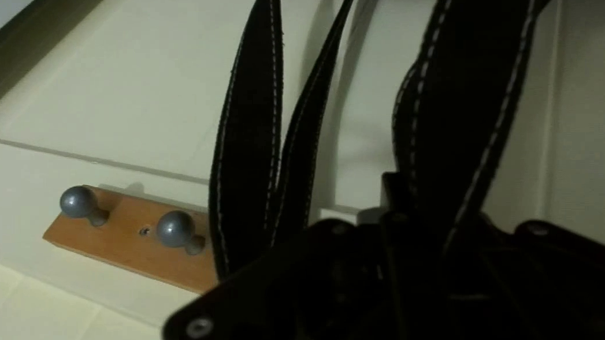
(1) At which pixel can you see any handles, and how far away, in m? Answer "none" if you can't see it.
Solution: [470, 74], 0.11 meters
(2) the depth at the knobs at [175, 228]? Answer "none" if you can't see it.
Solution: ~0.22 meters
